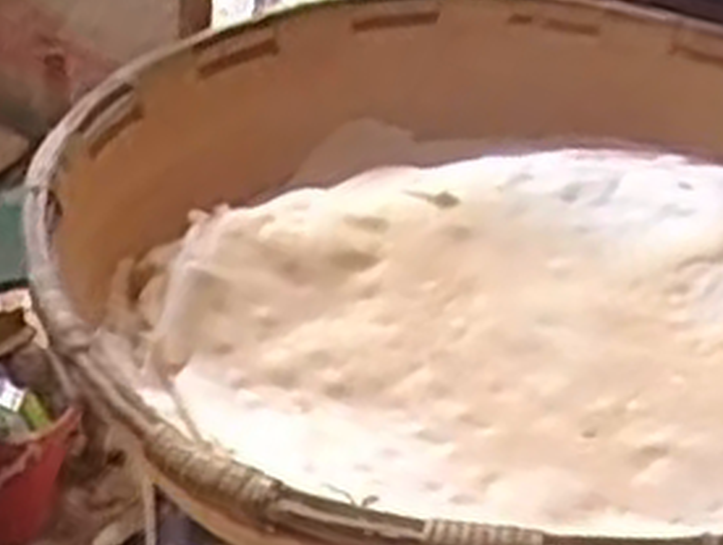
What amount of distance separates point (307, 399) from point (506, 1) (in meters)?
0.54

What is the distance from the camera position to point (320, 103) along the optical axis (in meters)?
1.54

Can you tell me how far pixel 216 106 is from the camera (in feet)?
4.69

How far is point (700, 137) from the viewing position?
5.315 ft

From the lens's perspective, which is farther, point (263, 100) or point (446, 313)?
point (263, 100)

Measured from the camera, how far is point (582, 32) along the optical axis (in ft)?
5.21

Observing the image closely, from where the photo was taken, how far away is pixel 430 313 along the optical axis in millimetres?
1281

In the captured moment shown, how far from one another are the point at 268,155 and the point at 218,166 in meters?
0.07

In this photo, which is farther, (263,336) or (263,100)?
(263,100)

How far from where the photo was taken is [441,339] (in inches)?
49.44

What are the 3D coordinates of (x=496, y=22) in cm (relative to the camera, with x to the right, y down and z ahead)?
(13.5, -24.9, 154.6)

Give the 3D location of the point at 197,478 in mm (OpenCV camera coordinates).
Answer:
(-103, 129, 965)

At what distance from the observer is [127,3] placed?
5.020 ft

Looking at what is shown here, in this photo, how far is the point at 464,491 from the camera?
1.11m

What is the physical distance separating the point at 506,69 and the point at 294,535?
0.75 meters

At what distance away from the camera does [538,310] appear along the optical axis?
1.29 meters

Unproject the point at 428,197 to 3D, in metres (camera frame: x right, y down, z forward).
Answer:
(0.061, -0.068, 1.410)

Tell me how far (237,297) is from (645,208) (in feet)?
1.28

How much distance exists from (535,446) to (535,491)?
0.139 ft

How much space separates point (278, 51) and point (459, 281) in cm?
33.2
